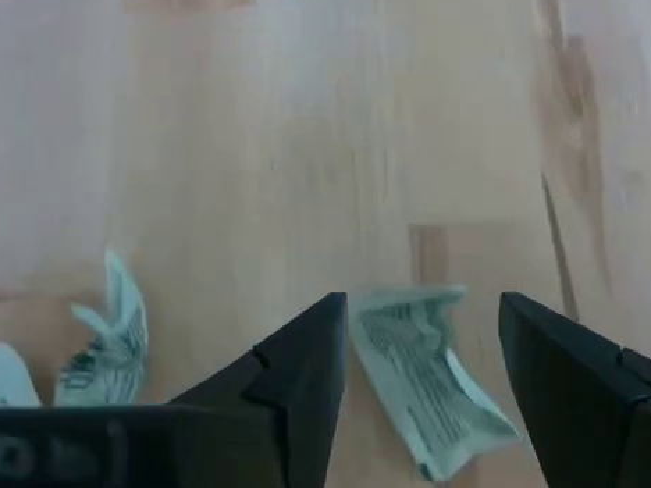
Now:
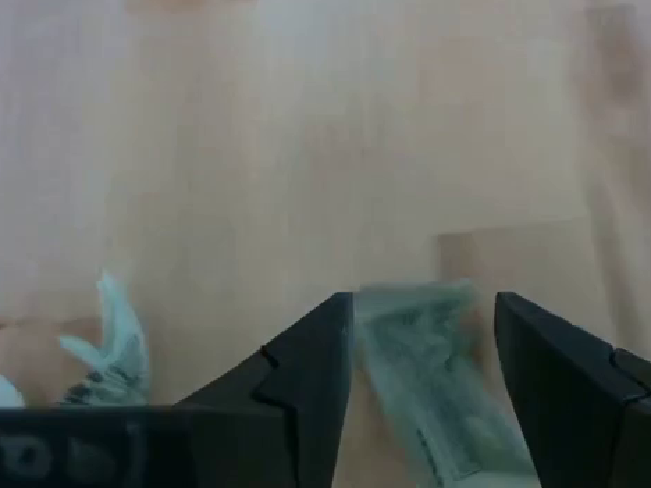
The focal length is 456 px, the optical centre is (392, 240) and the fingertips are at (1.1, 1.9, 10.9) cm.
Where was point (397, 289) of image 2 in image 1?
[388, 283]
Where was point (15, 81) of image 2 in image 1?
[16, 73]
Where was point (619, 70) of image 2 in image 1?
[574, 91]
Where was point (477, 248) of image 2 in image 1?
[449, 240]
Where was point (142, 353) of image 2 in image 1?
[144, 327]
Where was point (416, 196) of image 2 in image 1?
[399, 196]
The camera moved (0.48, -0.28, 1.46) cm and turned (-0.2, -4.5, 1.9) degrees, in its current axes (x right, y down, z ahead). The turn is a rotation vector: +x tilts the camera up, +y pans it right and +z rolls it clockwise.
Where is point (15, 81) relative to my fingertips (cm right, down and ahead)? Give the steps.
Match in image 1: (16, 73)
Lens distortion: small
Without the rotation = (16, 73) rotated by (0.2, 4.5, -1.9) degrees = (67, 92)
Parallax in x = 67 - 15 = 52 px
Pixels from centre = 67 - 392 = -325 px
Depth = (focal length * move right - pixels from centre * move ahead) / parallax = (456 * 0.48 - (-325) * 1.46) / 52 = (218.88 - (-474.5)) / 52 = 693.38 / 52 = 13.3 cm
Right of the camera = (x - centre x) * depth / focal length = (15 - 392) * 13.3 / 456 = -11.0 cm
Down from the camera = (y - centre y) * depth / focal length = (81 - 240) * 13.3 / 456 = -4.6 cm
Offset = (right, down, depth) - fingertips = (-11.0, -4.6, 13.3) - (1.1, 1.9, 10.9) = (-12.1, -6.5, 2.4) cm
If I closed now, would that point be between the fingertips? no
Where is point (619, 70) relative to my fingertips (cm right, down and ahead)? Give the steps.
Match in image 1: (574, 91)
Lens distortion: small
Without the rotation = (574, 91) rotated by (0.2, 4.5, -1.9) degrees = (612, 77)
Parallax in x = 612 - 619 = -7 px, too small to triangulate
Depth by eye ≈ 12.8 cm
Right of the camera = (x - centre x) * depth / focal length = (619 - 392) * 12.8 / 456 = 6.4 cm
Down from the camera = (y - centre y) * depth / focal length = (70 - 240) * 12.8 / 456 = -4.8 cm
Offset = (right, down, depth) - fingertips = (6.4, -4.8, 12.8) - (1.1, 1.9, 10.9) = (5.3, -6.7, 1.9) cm
If I closed now, would that point be between the fingertips? no
